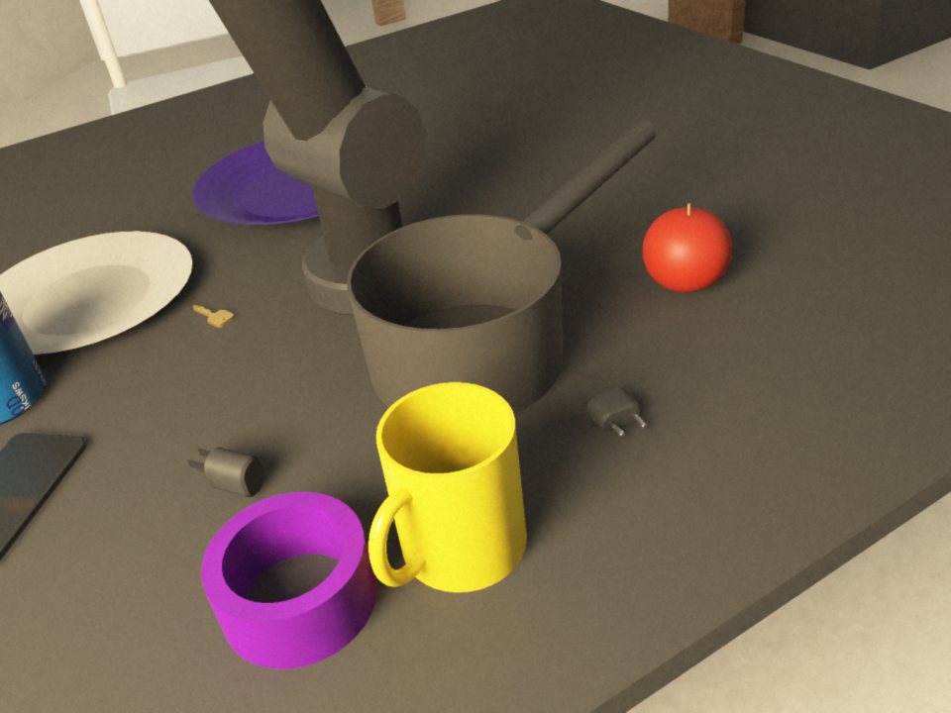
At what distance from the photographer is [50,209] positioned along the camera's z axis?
1084 millimetres

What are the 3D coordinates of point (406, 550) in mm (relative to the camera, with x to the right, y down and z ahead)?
(-44, 125, 576)

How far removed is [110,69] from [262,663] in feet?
5.802

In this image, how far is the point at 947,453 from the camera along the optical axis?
62.5cm

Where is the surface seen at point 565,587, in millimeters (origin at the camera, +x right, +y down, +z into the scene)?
(57, 147, 568)

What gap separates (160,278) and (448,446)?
1.476 ft

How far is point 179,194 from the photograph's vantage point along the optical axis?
3.543 feet

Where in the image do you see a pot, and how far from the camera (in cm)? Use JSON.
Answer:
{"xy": [474, 290], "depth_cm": 81.4}

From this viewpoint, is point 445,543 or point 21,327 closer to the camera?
point 445,543

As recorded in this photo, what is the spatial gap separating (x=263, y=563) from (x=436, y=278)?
31.1cm

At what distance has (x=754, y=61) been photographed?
122.3 centimetres

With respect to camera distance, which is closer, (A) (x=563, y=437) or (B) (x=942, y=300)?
(A) (x=563, y=437)

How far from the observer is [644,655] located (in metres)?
0.525

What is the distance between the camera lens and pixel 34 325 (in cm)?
87.3

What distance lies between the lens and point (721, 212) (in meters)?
0.915

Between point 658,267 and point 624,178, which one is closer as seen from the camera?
point 658,267

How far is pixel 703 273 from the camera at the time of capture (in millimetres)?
770

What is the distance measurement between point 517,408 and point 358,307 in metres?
0.147
